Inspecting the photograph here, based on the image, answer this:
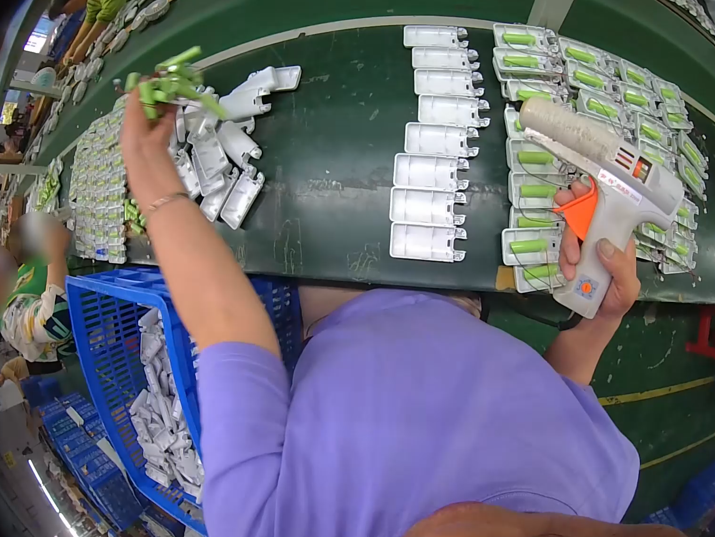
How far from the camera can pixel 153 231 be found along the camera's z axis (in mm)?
237

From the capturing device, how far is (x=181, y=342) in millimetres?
294

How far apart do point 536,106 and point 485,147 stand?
0.138 m

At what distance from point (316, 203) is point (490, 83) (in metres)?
0.301

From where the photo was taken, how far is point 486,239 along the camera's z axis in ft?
1.136

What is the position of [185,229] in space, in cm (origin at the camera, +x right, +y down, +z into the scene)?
(-16.5, -3.8, 24.1)

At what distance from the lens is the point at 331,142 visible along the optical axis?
381 mm

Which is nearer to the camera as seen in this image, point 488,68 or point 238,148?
point 488,68

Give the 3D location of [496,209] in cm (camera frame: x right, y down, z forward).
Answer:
(17.8, -7.8, 34.0)

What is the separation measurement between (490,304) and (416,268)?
198 millimetres

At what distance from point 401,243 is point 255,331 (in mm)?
207

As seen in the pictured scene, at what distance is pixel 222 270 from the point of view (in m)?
0.254

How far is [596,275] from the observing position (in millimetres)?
190

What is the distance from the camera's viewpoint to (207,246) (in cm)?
25.1

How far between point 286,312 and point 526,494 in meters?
0.616

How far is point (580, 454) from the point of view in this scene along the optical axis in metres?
0.136

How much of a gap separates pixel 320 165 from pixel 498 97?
26.8cm

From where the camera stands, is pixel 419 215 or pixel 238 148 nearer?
pixel 419 215

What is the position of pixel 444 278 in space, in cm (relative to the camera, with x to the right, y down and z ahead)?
(11.3, 1.3, 36.6)

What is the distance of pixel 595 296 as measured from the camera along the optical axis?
19.3 cm
